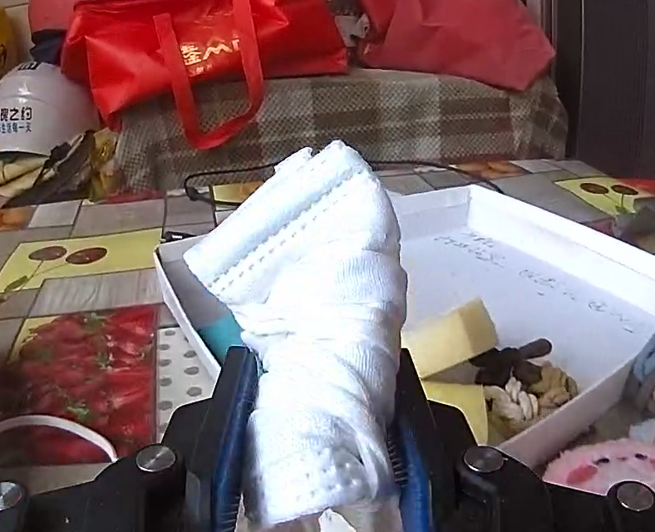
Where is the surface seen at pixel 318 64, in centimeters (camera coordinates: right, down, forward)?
(-1.2, -30.3, 73.0)

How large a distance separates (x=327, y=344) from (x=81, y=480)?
0.566ft

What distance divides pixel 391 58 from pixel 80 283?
618 mm

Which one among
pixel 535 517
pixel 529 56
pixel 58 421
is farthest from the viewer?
pixel 529 56

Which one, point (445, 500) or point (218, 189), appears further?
point (218, 189)

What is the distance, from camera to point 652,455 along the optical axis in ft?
0.51

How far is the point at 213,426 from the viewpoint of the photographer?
8.6cm

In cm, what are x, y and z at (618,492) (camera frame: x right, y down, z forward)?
(4.6, 3.6, 6.6)

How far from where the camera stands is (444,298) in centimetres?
35.2

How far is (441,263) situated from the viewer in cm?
40.2

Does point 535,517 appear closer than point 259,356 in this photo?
Yes

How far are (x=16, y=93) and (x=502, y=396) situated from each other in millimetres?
819

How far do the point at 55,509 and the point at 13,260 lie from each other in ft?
1.45

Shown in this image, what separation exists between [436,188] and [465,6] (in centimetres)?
32.8

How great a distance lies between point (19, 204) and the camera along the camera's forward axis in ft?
2.16

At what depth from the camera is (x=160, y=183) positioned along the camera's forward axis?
0.72 metres

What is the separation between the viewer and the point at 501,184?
609 millimetres

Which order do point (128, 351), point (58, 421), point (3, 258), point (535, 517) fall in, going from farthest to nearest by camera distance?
point (3, 258), point (128, 351), point (58, 421), point (535, 517)

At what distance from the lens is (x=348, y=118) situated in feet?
2.43

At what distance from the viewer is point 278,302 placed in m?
0.11

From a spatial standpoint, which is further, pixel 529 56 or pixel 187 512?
pixel 529 56

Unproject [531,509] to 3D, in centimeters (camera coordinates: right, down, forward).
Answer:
(3.0, 3.6, 6.5)

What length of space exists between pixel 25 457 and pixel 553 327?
1.045 feet
